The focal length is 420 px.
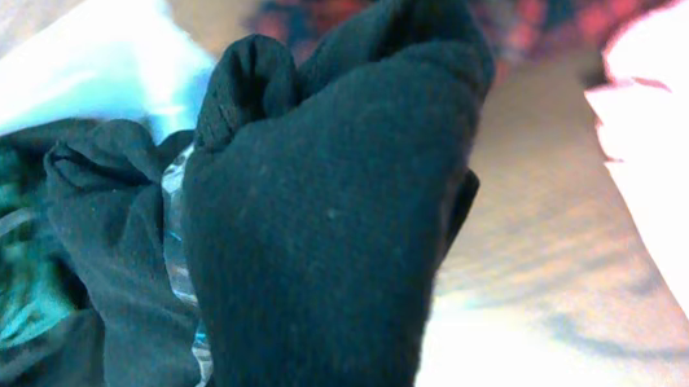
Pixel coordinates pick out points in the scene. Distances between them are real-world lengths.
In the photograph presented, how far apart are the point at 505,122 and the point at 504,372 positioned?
170 millimetres

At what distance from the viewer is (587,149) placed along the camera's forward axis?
11.02 inches

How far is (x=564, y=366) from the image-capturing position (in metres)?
0.281

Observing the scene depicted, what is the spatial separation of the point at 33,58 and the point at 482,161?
12.36 inches

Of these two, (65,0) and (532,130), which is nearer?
(532,130)

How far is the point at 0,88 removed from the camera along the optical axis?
28.4 centimetres

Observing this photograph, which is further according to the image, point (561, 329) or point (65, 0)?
point (65, 0)

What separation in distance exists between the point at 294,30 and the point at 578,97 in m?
0.201

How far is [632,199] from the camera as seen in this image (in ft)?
0.857

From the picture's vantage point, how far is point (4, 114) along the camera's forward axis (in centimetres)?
31.3

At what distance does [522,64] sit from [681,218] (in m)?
0.128

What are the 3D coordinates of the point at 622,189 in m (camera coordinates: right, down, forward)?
(0.167, -0.002, 0.264)

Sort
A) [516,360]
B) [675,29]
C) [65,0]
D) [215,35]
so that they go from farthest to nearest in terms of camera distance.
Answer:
[65,0]
[215,35]
[516,360]
[675,29]

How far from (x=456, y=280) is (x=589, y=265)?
83mm

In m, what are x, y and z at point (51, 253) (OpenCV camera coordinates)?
(-0.245, 0.050, 0.332)

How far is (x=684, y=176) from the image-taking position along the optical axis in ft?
0.818

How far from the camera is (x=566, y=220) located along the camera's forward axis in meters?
0.283

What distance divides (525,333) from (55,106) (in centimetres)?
39.3

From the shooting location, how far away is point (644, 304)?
0.269 meters

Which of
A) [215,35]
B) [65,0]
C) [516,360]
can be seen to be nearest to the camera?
[516,360]

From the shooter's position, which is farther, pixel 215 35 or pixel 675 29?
pixel 215 35

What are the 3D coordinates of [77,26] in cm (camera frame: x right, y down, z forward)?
(-17.0, -10.6, 25.2)

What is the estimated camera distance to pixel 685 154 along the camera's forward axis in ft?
0.817
